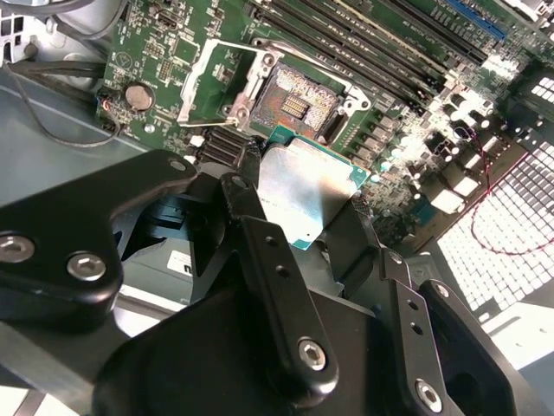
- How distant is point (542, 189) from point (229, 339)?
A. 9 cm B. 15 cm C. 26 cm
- C.
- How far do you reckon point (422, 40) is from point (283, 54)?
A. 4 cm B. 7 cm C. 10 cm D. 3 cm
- C.
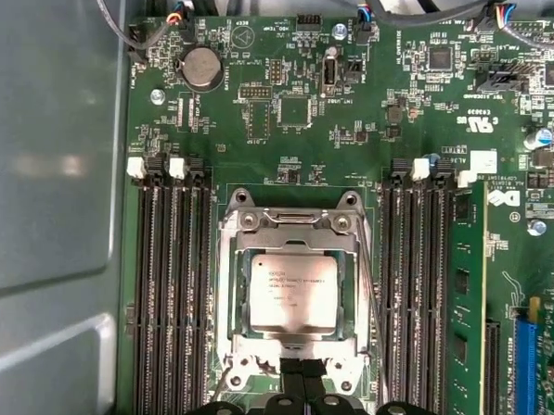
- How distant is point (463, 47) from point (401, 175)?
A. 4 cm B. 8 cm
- B.
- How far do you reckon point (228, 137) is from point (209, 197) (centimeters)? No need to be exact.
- 3 cm
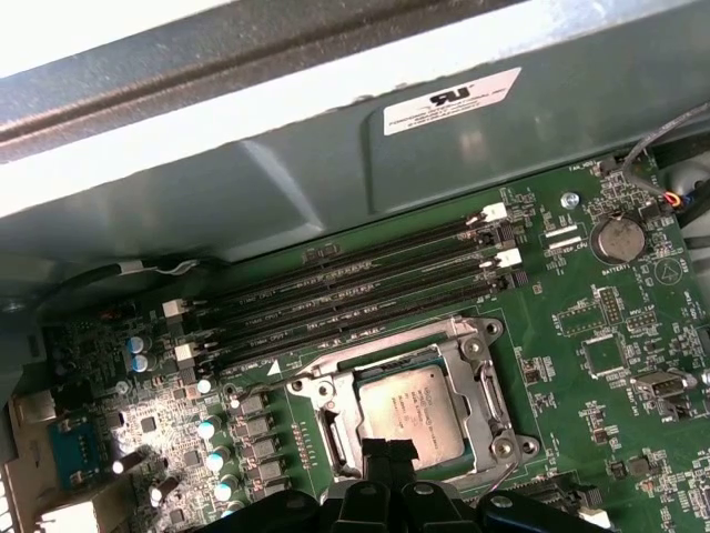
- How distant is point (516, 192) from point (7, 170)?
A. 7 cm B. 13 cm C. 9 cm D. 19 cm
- D.
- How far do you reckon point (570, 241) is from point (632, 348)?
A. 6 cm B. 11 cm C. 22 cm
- A.
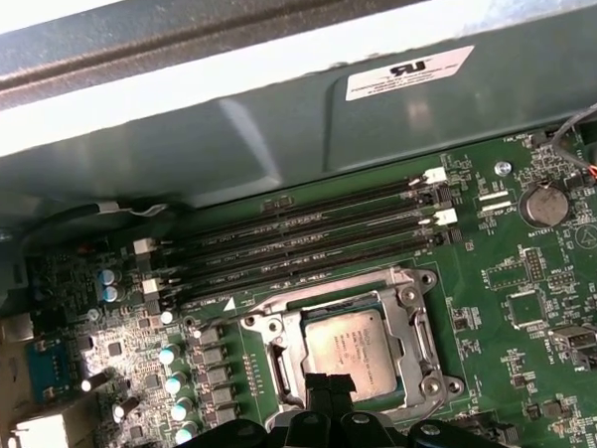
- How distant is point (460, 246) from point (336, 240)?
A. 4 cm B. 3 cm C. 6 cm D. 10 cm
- C.
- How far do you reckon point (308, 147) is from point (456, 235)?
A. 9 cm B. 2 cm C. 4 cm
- A.
